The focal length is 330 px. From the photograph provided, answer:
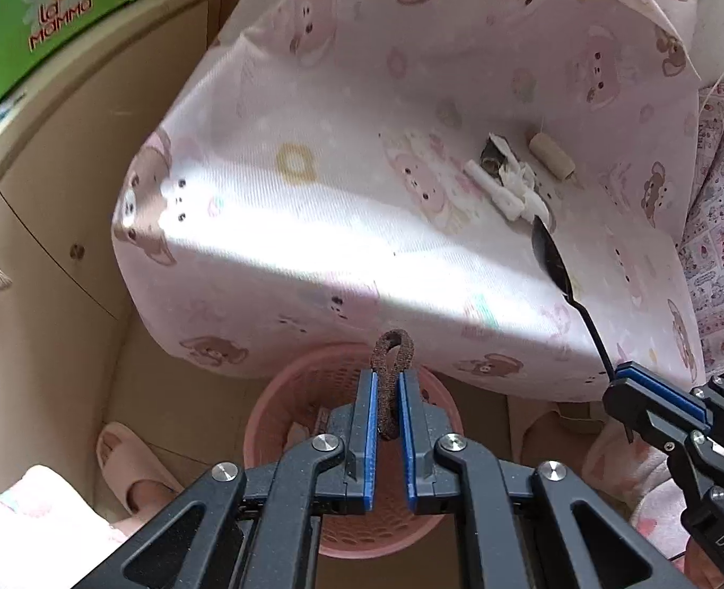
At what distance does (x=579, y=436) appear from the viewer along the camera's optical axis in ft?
1.478

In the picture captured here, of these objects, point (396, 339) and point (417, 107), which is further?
point (417, 107)

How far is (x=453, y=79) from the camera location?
8.94 inches

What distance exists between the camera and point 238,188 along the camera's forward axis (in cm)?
16.1

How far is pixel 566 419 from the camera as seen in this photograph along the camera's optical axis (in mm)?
519

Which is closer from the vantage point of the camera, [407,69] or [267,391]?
[407,69]

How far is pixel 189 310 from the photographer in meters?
0.229

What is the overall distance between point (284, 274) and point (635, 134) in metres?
0.375

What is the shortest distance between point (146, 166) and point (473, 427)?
0.643m

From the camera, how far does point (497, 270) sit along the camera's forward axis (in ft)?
0.597

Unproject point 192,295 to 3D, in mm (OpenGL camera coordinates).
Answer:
(-113, 0, -196)

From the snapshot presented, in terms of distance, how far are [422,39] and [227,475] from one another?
298 millimetres

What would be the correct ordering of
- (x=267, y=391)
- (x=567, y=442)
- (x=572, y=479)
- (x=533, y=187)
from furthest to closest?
(x=567, y=442), (x=267, y=391), (x=533, y=187), (x=572, y=479)

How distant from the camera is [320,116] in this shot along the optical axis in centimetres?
19.7

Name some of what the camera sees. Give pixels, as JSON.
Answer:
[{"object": "brown band", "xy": [393, 365]}, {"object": "pink basket", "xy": [280, 408]}]

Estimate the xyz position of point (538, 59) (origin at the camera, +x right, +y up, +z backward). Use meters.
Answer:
(0.150, 0.207, -0.198)

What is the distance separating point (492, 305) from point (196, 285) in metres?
0.170

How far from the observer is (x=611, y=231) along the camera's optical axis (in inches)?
9.76
